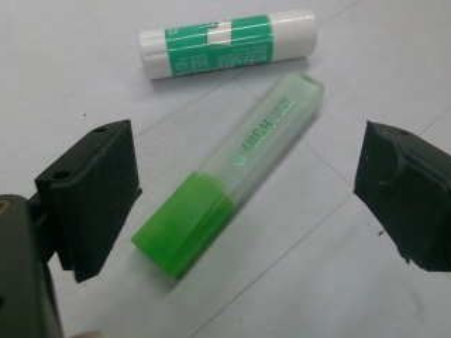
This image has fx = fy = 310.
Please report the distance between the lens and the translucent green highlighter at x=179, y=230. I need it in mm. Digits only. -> 123
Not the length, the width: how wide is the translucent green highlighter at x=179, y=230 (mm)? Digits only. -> 24
